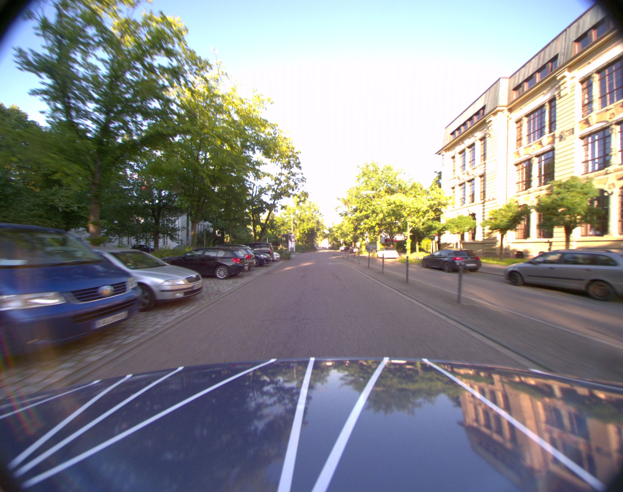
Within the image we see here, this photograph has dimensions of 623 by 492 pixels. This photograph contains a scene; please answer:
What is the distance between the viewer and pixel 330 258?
87.5 feet

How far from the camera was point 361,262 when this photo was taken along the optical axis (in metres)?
19.8

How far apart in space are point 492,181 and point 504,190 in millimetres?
1536

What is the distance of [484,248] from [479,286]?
21.5 meters

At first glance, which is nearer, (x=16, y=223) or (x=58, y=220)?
(x=16, y=223)

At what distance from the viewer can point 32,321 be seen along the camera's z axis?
107 inches

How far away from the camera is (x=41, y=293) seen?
9.28 ft

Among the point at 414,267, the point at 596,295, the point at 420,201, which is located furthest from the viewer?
the point at 420,201

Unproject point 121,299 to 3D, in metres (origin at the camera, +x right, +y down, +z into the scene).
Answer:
(-3.27, 0.87, 3.74)

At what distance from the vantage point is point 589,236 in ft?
56.0

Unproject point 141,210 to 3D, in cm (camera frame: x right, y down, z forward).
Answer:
(-1543, -338, 1971)

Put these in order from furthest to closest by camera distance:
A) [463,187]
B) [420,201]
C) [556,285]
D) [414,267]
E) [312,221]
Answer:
[312,221] > [463,187] > [420,201] > [414,267] > [556,285]

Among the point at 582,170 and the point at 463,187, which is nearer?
the point at 582,170

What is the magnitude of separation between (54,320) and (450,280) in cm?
1263

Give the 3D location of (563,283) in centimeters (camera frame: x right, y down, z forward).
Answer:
(831, 116, 725)

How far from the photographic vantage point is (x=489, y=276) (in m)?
11.9

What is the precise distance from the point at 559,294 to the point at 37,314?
1305 cm

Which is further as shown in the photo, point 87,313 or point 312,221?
point 312,221

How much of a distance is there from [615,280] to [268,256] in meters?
15.1

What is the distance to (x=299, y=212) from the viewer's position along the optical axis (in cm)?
5610

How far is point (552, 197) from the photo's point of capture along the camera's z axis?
13627 millimetres

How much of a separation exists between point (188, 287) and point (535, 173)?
30348 millimetres

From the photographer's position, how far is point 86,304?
10.6 ft
